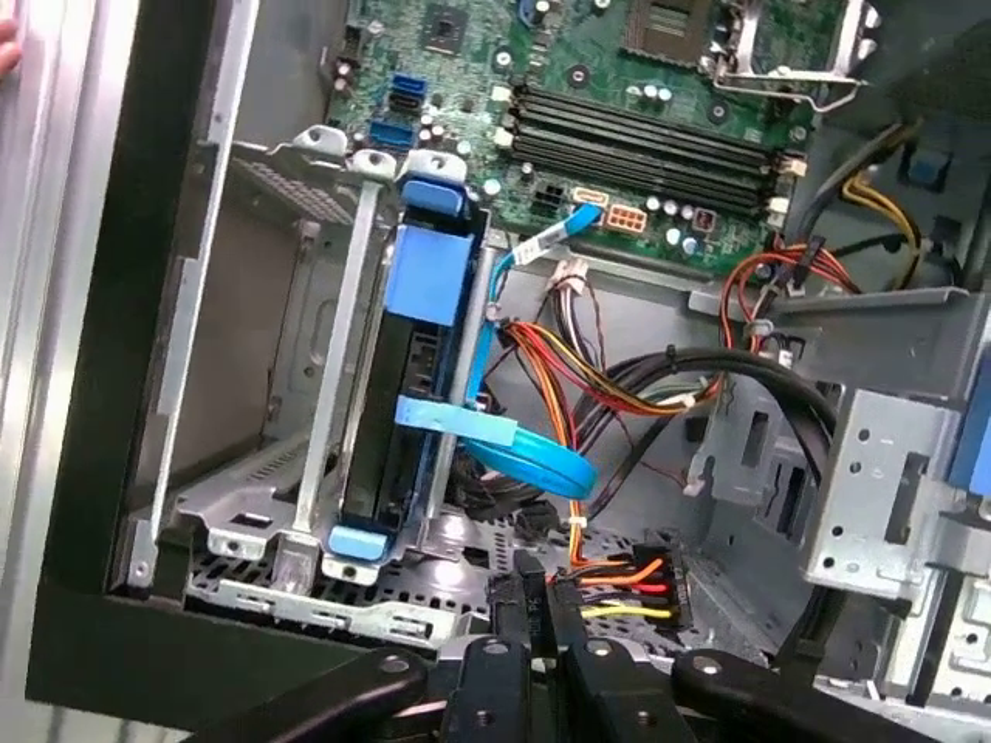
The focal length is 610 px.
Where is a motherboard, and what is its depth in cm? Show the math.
Position in the image: (569, 101)
Edge pixels: (333, 64), (802, 152)
Span in the image = sqrt((802 - 333)^2 + (152 - 64)^2) = 477 px
Real span: about 24.2 cm
Depth = focal length * real span / span in the image = 610 * 24.2 / 477 = 30.9 cm
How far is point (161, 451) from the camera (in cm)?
17.3
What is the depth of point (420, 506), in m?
0.196
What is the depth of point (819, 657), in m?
0.180
